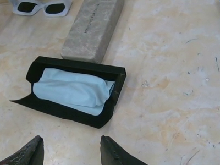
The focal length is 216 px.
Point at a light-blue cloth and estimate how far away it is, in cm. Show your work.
Pixel: (74, 90)
Edges: (67, 106), (76, 73)
Apparent size = √((76 − 67)² + (106 − 73)²) = 34 px
True size ≈ 5.9 cm
Depth = focal length × true size / apparent size = 216 × 5.9 / 34 = 37.5 cm
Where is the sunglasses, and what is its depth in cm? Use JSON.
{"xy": [40, 6], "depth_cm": 48.6}
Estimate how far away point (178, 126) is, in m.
0.28
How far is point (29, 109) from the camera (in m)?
0.38
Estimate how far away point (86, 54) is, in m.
0.34
